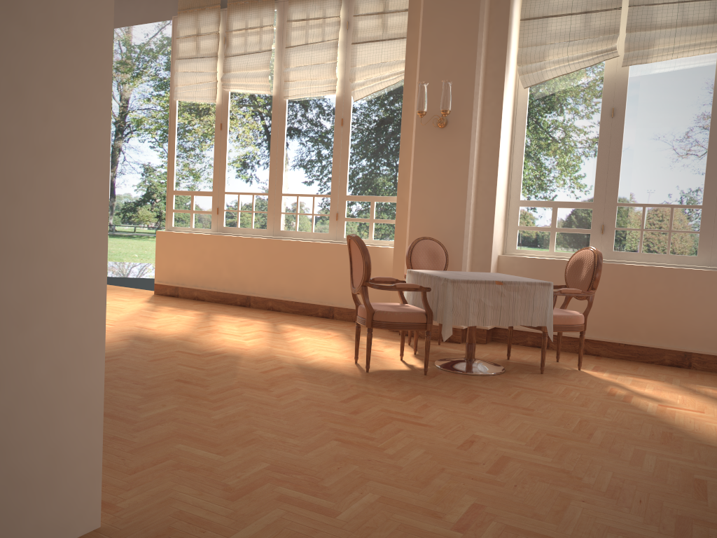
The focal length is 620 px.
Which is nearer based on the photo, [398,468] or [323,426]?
[398,468]

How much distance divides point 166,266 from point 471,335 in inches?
179

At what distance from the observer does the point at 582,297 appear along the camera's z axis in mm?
4750

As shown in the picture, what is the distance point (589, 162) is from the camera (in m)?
5.42

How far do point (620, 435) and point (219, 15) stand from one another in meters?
6.38

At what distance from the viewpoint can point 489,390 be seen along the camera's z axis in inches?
154

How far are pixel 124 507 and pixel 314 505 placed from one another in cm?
63

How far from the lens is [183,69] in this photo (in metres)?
7.55

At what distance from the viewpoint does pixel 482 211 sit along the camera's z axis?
218 inches

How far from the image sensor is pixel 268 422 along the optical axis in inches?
119

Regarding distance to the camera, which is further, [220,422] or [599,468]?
[220,422]

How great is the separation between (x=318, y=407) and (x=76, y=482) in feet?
5.33

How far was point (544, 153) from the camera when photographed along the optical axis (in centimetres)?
560

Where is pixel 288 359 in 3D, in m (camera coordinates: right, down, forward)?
(-0.50, 0.60, 4.49)

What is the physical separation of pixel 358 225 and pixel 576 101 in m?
2.42

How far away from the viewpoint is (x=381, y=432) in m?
2.98

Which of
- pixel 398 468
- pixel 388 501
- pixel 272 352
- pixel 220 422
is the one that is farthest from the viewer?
pixel 272 352

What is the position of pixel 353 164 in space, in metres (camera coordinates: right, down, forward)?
(-0.06, -1.18, 6.55)

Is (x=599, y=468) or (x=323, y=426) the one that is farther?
(x=323, y=426)

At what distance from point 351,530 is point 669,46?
465 centimetres

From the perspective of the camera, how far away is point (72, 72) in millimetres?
1709

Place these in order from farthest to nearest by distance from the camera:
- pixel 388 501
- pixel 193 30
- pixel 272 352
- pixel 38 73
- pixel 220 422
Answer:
pixel 193 30 > pixel 272 352 > pixel 220 422 > pixel 388 501 > pixel 38 73

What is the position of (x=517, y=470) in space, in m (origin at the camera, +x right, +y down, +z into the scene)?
(0.66, 0.81, 2.59)
